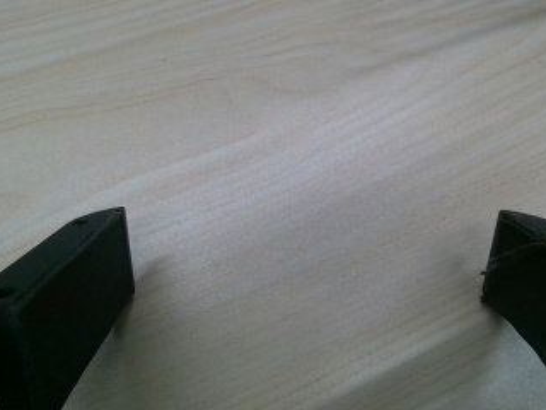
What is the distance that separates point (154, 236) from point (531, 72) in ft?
0.487

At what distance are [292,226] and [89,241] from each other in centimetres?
5.8

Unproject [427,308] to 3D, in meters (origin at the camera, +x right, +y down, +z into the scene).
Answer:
(0.043, 0.029, 0.102)

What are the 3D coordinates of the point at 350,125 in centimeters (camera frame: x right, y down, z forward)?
(2.7, -2.7, 12.8)

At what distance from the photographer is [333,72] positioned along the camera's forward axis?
138 millimetres

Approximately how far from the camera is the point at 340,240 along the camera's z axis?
0.363 ft

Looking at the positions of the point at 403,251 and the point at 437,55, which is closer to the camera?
the point at 403,251

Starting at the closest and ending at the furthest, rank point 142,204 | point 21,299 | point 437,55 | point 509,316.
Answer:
1. point 21,299
2. point 509,316
3. point 142,204
4. point 437,55

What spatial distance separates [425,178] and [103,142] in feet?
0.352

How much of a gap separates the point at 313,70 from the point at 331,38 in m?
0.019

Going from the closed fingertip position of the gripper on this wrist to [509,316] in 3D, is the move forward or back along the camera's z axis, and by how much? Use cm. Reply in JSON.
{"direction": "back", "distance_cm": 2.4}

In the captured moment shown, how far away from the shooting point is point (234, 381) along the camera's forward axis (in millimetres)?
95

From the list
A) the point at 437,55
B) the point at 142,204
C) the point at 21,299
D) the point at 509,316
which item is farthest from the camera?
the point at 437,55

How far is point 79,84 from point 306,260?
0.104m

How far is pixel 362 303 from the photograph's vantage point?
0.103 metres

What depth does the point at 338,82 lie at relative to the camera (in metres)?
0.136

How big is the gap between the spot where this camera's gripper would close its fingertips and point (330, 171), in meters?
0.021

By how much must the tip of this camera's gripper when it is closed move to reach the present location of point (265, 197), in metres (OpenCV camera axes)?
(-0.013, -0.010, 0.003)

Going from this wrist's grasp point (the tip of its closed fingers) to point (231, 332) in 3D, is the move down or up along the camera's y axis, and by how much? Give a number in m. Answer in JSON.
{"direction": "down", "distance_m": 0.027}

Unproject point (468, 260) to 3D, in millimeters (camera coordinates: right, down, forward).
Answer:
(58, 16, 108)

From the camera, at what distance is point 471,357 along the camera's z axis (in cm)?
9.7

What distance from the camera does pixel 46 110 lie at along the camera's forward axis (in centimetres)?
13.0

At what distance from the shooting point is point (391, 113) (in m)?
0.130

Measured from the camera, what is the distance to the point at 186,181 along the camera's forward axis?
0.388 feet

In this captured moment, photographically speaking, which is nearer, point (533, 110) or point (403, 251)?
point (403, 251)

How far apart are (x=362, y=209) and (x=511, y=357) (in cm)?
5.6
